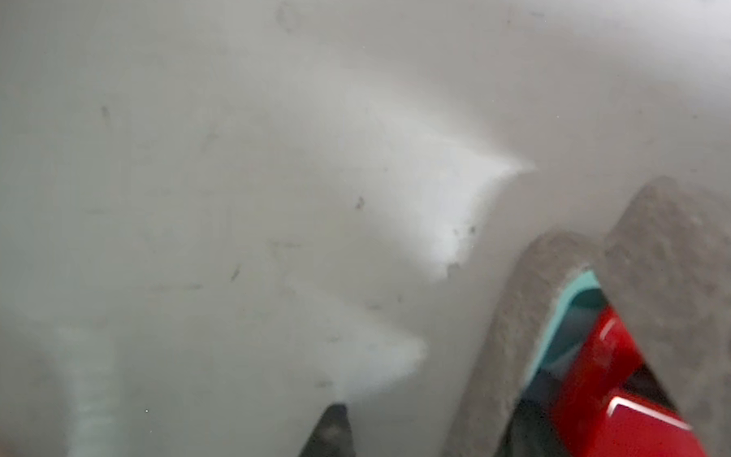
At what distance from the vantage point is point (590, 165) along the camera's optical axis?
0.10 metres

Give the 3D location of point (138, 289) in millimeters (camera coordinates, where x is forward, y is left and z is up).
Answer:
(94, 35, -8)

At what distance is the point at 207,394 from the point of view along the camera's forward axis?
0.10 m

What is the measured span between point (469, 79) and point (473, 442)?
0.06 m

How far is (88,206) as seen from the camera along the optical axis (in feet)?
0.29

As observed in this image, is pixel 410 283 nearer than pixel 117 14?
No

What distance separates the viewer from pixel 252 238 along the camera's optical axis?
9.4cm

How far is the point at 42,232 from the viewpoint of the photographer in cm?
8.9

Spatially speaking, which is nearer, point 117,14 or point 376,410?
point 117,14

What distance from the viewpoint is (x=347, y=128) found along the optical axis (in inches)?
3.54

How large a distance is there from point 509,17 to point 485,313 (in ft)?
0.17

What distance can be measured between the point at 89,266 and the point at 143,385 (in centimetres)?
2.1

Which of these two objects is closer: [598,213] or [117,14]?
[117,14]

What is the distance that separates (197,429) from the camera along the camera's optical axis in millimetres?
103

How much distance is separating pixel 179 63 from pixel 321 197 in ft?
0.10

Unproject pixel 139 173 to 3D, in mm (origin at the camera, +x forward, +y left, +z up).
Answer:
(88, 34, 9)

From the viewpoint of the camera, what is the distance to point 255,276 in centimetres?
9.6

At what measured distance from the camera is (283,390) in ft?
0.34

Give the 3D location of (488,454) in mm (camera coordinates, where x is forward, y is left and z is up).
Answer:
(106, -23, -38)

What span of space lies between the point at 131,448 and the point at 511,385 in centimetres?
6.4

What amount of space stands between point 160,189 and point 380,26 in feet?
0.14
